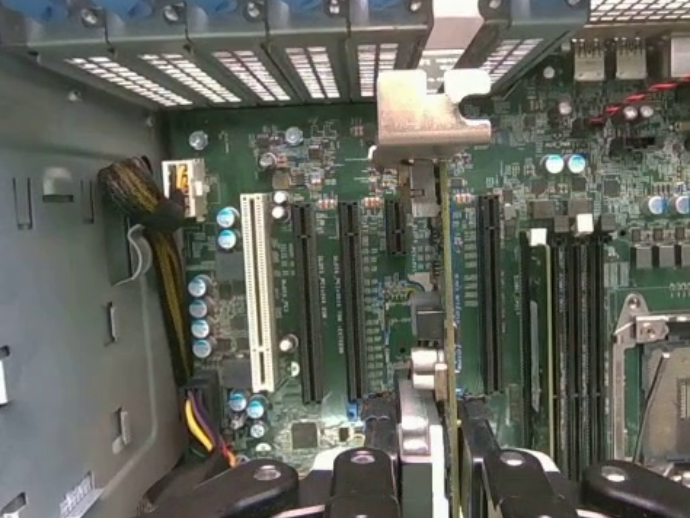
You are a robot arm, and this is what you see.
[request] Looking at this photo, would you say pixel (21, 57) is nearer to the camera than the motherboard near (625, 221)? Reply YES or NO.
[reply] YES
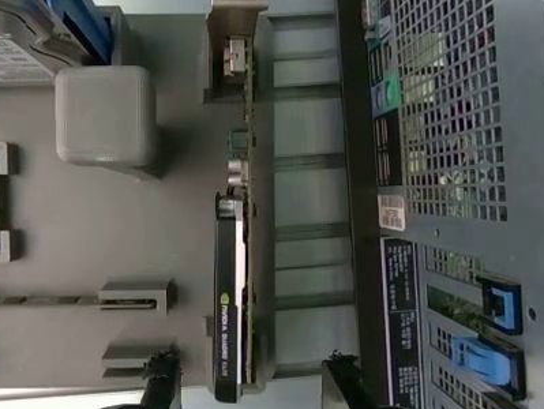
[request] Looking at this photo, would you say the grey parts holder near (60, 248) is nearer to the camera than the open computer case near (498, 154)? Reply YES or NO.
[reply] NO
